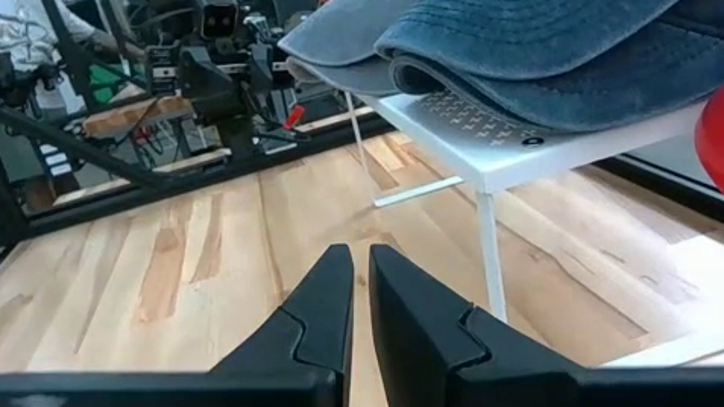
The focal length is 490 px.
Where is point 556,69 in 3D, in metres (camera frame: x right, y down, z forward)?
(0.080, -0.056, 0.211)

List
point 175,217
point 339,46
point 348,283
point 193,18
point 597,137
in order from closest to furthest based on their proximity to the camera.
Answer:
point 348,283, point 597,137, point 339,46, point 193,18, point 175,217

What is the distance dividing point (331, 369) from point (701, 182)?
489 millimetres

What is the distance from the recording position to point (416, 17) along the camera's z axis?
237 millimetres

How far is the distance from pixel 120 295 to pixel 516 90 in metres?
0.463

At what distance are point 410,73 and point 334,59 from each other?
0.107m

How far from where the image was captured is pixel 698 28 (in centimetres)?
22.7

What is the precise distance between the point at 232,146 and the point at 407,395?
2.343ft

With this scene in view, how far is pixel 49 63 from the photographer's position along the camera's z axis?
1.990 m

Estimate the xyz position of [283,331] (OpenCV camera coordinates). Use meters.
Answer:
(-0.011, 0.017, 0.067)

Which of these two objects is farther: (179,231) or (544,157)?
(179,231)

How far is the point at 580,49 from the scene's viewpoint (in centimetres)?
21.1

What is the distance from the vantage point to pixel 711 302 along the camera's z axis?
1.126 ft

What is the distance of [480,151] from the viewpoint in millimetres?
240

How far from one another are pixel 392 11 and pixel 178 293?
1.110 ft

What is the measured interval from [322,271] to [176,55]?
1.806 feet

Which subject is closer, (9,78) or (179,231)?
(179,231)

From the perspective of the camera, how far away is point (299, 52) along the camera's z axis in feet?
1.248

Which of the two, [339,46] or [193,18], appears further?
[193,18]

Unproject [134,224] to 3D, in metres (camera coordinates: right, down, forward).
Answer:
(-0.329, 0.030, 0.685)

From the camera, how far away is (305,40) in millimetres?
383

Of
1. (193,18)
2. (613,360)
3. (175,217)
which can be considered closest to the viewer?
(613,360)

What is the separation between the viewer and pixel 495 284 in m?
0.264
